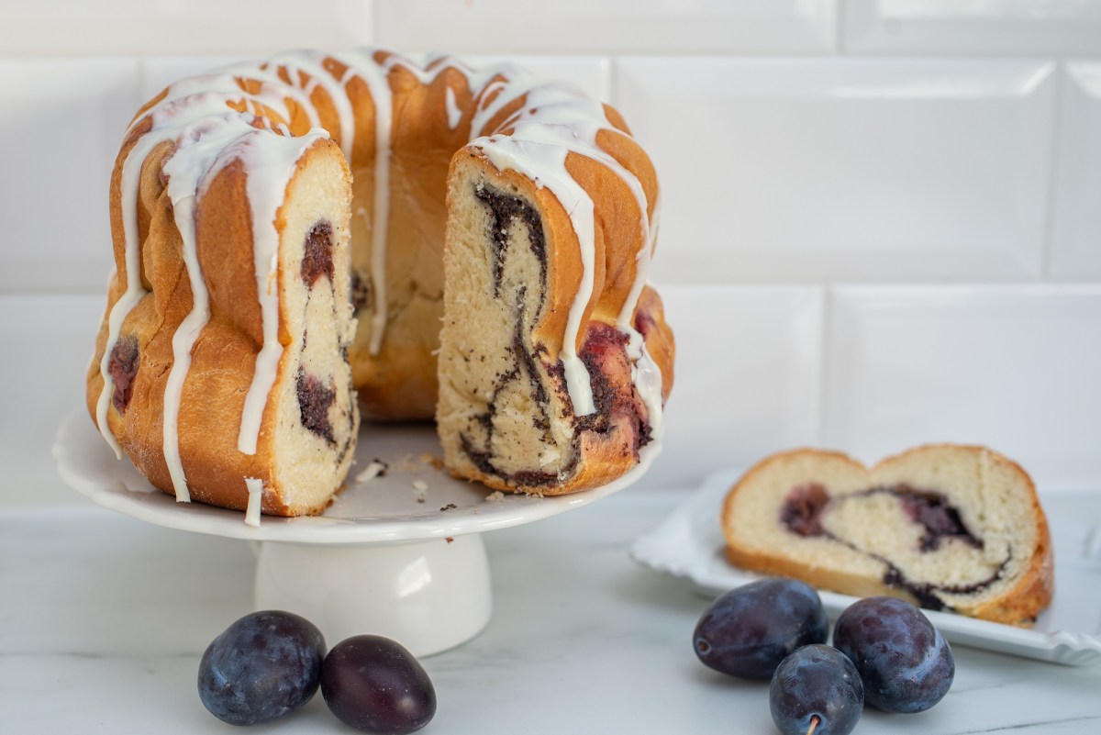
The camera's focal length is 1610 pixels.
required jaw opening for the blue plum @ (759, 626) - 3.3 cm
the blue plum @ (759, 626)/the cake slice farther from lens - The cake slice
